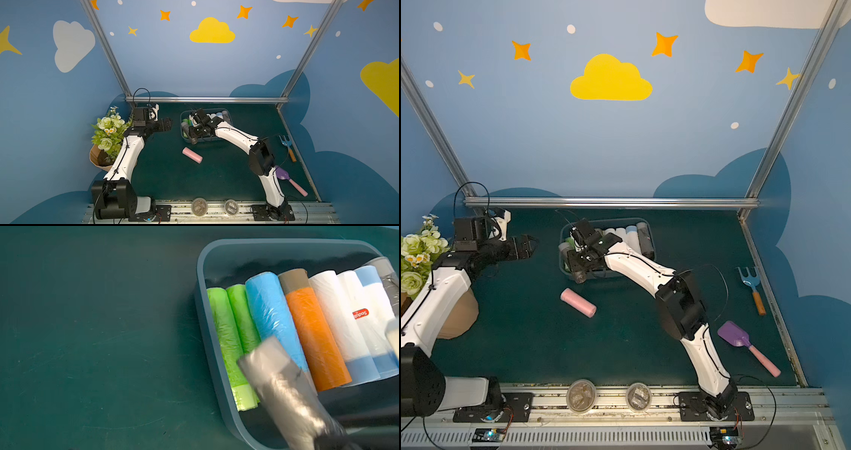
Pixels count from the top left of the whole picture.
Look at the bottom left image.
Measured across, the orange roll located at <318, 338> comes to 3.8 cm.
